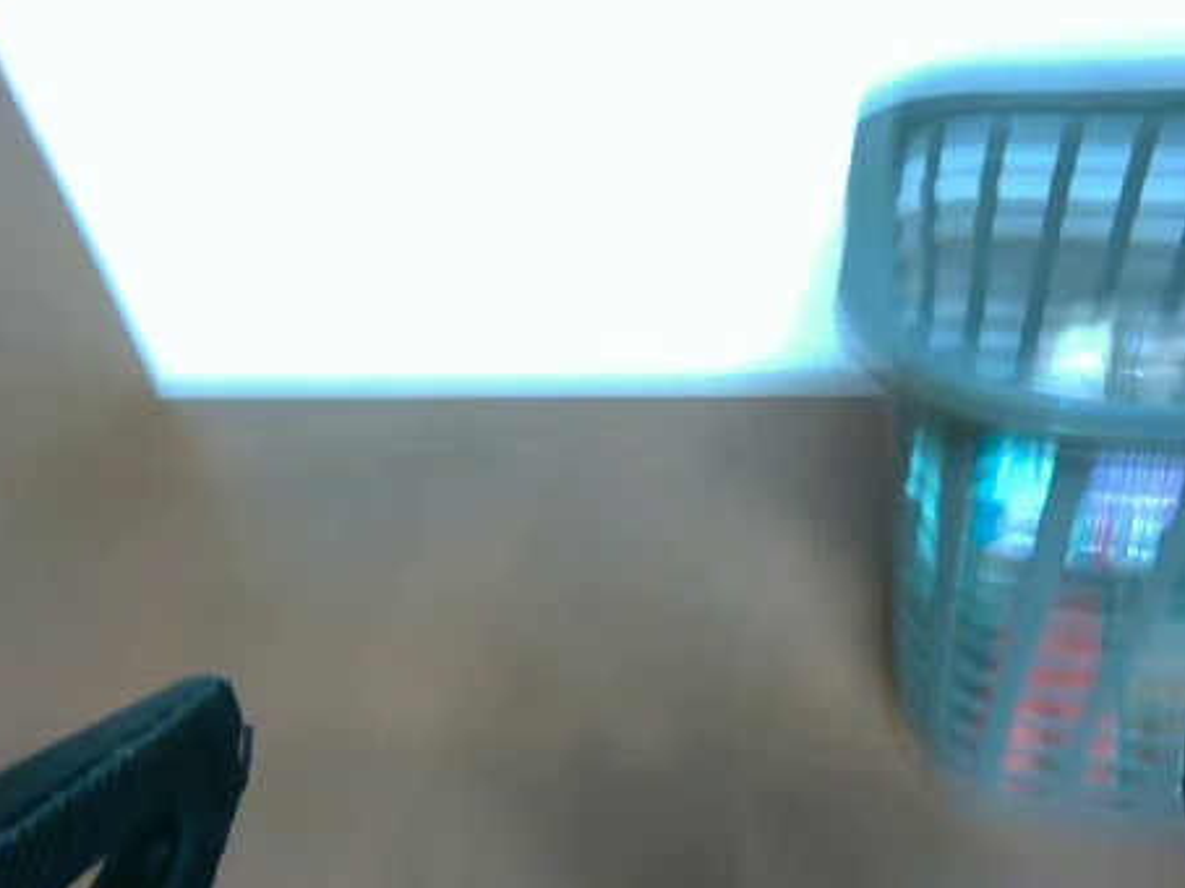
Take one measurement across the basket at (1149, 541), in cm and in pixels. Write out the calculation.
Physical size ~ 36.3 cm
Opposite edges: (1158, 66), (1158, 810)
Apparent size = 810 - 66 = 744 px
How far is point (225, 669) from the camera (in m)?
0.52
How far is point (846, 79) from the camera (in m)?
0.56
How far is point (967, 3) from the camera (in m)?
0.52
